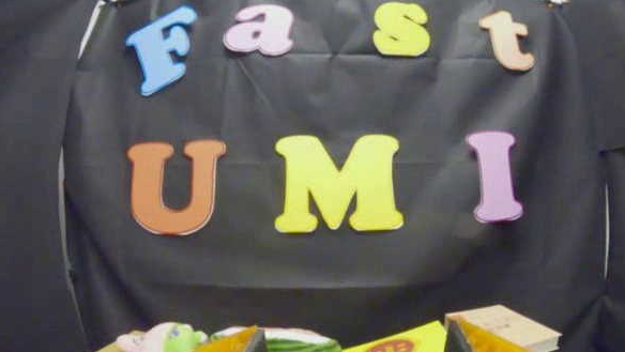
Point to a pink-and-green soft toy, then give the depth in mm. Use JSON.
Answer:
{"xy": [158, 342], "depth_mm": 627}

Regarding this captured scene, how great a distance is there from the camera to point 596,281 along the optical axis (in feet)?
2.606

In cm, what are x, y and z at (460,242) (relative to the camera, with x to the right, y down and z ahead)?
(40.6, 20.9, 87.3)

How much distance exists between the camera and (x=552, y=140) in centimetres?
88.4

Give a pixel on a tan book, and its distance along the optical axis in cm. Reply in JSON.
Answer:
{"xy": [507, 326], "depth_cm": 59.8}

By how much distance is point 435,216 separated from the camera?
896 millimetres

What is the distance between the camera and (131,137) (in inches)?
39.16

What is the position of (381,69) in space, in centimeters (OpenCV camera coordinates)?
(19.7, -36.6, 96.3)

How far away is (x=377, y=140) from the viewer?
0.945 m

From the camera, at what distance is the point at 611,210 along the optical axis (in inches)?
31.49

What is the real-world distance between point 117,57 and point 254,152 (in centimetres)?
70.2

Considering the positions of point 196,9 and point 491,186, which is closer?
point 491,186

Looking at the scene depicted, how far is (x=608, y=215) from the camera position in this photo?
2.675 feet

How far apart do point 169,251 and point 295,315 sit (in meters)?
0.420

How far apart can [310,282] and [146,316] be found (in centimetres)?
54.6

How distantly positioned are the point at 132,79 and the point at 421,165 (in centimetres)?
99.9

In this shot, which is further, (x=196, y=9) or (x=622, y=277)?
(x=196, y=9)

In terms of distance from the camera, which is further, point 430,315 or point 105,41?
point 105,41

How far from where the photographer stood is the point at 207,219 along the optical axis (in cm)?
94.1
